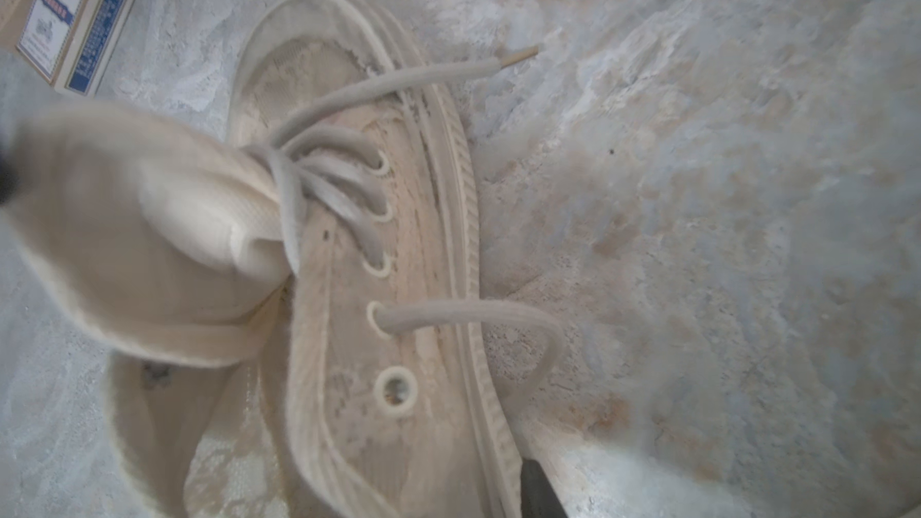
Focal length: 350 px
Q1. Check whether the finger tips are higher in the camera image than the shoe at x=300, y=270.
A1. No.

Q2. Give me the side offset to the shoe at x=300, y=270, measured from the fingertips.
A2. 1.5 inches left.

